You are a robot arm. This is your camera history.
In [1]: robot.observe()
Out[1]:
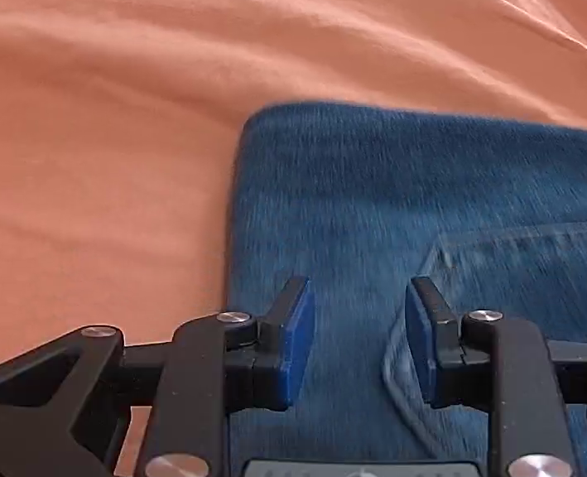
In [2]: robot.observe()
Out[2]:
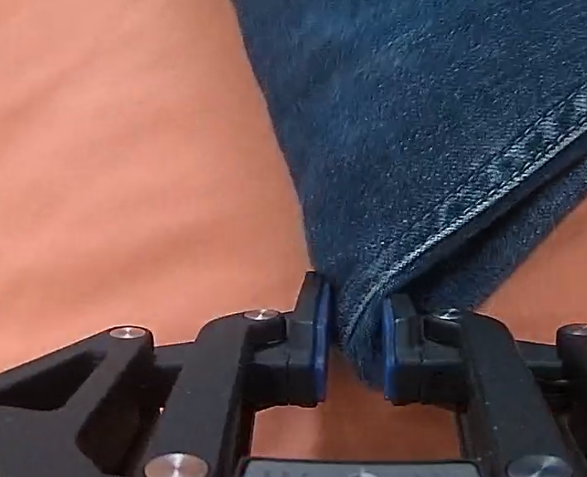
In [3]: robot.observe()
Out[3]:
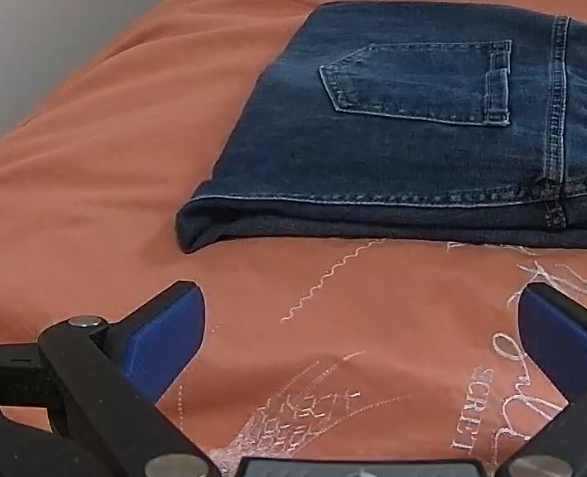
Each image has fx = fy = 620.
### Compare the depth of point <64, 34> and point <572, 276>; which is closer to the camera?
point <572, 276>

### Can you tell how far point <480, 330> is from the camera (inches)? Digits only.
15.1

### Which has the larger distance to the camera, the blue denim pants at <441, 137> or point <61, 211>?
point <61, 211>

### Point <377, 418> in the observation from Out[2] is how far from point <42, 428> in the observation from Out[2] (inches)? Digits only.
3.4

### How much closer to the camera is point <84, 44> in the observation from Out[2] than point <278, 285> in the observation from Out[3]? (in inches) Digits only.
7.9

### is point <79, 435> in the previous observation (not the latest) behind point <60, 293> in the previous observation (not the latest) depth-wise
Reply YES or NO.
NO

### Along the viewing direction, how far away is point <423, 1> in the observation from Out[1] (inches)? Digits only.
13.2

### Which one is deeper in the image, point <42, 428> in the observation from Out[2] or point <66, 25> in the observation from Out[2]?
point <66, 25> in the observation from Out[2]

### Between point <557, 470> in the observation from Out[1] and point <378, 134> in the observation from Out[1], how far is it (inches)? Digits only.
7.8

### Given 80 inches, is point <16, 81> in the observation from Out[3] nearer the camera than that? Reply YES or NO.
YES

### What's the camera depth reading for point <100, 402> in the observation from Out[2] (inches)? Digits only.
3.2

